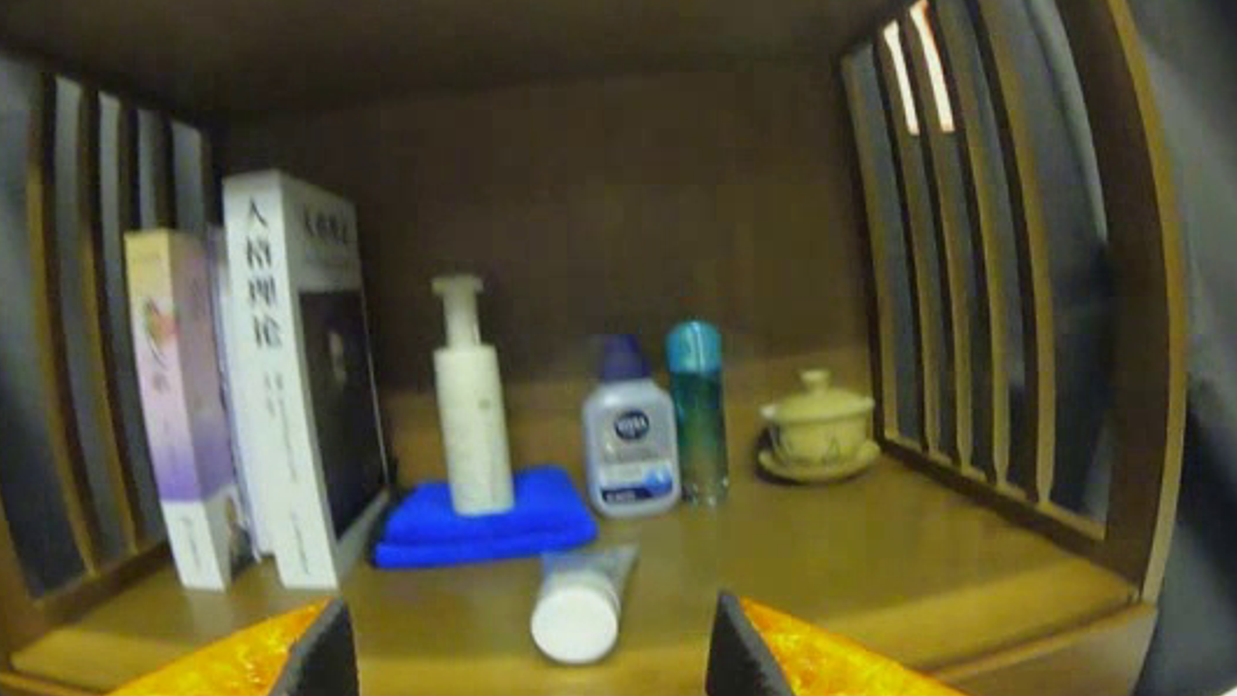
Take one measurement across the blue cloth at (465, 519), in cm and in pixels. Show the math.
Real size ≈ 12.3 cm
Edge pixels: (384, 529), (584, 505)
Apparent size = √((584 - 384)² + (529 - 505)²) = 201 px
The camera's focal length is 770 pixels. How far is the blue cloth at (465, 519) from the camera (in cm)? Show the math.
Distance from the camera = focal length × real size / apparent size = 770 × 12.3 / 201 = 47.1 cm
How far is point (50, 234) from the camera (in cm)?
36.3
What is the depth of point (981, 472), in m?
0.42
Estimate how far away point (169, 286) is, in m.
0.38
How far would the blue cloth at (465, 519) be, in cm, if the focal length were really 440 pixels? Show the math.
Distance from the camera = focal length × real size / apparent size = 440 × 12.3 / 201 = 26.9 cm
